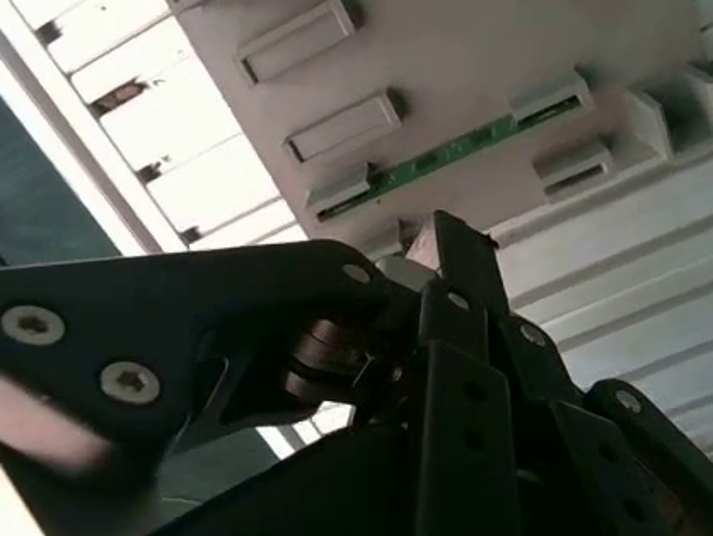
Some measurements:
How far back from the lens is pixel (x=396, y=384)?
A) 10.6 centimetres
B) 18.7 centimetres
A) 10.6 centimetres
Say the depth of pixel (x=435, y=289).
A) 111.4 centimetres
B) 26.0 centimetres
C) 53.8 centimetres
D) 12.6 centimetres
D) 12.6 centimetres
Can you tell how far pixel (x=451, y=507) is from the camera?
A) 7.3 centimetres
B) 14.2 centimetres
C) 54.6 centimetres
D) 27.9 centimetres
A) 7.3 centimetres
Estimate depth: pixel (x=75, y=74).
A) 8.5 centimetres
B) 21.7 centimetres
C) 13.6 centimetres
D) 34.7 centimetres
D) 34.7 centimetres
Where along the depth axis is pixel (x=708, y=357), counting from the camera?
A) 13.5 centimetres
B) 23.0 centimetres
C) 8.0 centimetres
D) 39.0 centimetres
D) 39.0 centimetres
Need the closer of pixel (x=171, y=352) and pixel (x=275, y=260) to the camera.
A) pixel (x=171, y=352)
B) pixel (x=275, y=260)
A) pixel (x=171, y=352)
